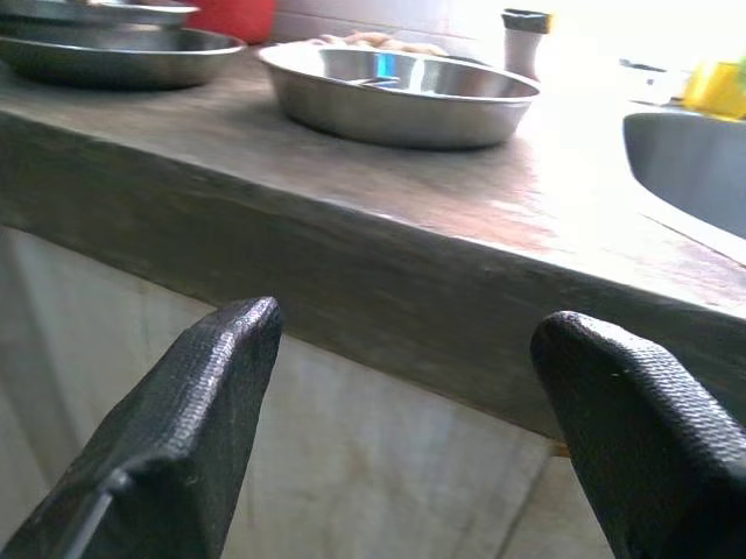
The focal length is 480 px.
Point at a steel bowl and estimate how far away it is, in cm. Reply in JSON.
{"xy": [385, 98], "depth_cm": 23.7}
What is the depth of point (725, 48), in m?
0.506
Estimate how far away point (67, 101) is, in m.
0.279
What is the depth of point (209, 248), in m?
0.228
